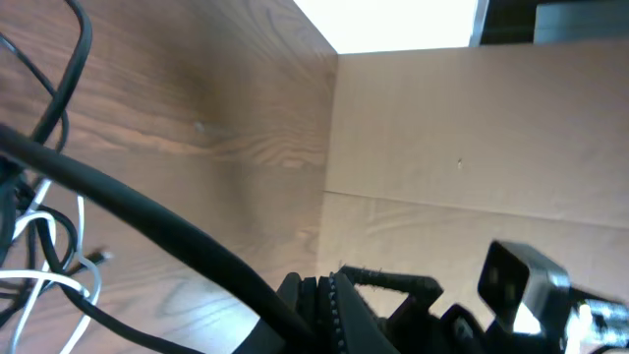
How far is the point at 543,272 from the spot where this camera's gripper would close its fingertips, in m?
0.144

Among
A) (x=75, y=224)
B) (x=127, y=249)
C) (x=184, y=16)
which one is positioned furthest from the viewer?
(x=184, y=16)

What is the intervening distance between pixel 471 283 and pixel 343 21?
0.717 meters

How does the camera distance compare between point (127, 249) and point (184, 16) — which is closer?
point (127, 249)

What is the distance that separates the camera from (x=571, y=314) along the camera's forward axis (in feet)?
0.544

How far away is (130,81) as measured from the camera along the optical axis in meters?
0.353

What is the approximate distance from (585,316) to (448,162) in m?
0.696

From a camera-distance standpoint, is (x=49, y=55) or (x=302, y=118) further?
(x=302, y=118)

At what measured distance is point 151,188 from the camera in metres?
0.395

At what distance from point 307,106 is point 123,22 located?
0.485 meters

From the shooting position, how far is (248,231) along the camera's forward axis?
60.3cm

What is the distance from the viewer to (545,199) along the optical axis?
739 mm

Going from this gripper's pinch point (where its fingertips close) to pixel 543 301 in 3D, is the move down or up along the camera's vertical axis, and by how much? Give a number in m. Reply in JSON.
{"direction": "down", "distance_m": 0.032}

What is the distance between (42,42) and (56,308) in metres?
0.248

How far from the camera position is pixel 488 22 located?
0.762 meters

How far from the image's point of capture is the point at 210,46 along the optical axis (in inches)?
18.21

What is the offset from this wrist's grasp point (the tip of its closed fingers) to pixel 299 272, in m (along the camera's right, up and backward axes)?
(-0.045, -0.220, -0.755)

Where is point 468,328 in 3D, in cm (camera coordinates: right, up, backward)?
(10.6, -10.5, -22.0)

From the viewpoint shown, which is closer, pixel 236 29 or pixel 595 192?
pixel 236 29

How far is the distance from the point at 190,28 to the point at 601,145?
2.797 ft

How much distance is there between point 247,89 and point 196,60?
124 millimetres

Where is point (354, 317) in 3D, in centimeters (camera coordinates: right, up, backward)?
(0.8, -3.0, -6.8)

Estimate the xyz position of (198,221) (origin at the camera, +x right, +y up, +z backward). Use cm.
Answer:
(-17.7, -6.6, -47.6)

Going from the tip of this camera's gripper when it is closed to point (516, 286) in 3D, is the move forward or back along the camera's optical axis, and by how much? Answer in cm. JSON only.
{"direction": "forward", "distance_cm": 8.6}

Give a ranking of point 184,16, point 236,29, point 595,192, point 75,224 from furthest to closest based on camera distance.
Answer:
1. point 595,192
2. point 236,29
3. point 184,16
4. point 75,224

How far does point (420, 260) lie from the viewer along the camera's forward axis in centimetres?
85.0

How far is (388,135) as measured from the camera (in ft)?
2.892
